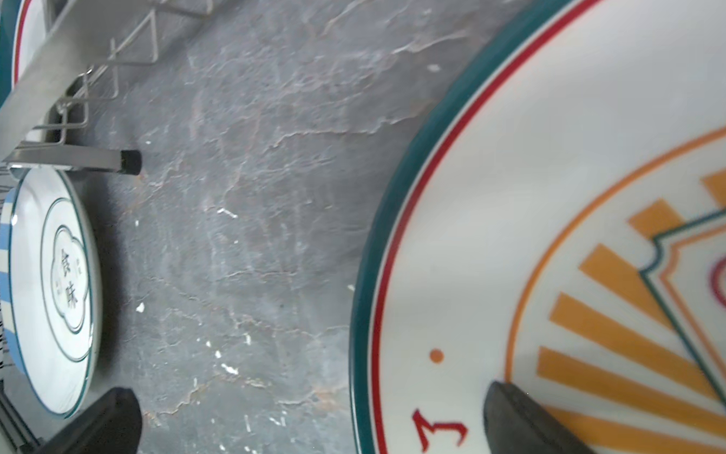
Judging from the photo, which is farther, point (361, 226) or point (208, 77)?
point (208, 77)

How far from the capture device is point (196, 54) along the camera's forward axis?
0.585ft

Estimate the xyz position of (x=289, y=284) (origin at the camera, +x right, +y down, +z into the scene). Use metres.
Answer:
(-0.032, 0.023, 0.154)

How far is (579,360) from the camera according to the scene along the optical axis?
0.093 metres

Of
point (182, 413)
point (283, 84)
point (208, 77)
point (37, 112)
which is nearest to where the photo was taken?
point (37, 112)

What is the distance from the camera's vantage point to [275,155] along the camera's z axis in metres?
0.153

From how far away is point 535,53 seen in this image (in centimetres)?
8.6

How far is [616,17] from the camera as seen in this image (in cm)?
8.0

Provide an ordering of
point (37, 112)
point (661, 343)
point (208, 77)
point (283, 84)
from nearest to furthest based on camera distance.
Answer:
point (661, 343)
point (37, 112)
point (283, 84)
point (208, 77)

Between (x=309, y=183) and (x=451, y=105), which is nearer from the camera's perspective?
(x=451, y=105)

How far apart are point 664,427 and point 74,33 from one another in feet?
0.506

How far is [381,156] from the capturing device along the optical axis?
0.126 m

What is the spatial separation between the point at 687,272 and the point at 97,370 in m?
0.358

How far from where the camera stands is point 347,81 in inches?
5.12

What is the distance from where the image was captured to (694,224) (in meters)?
0.081

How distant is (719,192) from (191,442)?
0.793 feet

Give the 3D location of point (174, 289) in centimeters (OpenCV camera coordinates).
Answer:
(-11.3, 3.5, 20.5)

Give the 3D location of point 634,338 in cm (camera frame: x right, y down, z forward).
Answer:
(5.7, 2.2, 8.8)

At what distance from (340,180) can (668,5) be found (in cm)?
9.3

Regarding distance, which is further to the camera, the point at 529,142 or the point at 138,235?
the point at 138,235

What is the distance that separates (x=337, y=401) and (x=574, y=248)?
98 millimetres

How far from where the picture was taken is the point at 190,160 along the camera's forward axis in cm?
18.8

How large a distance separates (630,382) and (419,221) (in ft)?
0.177
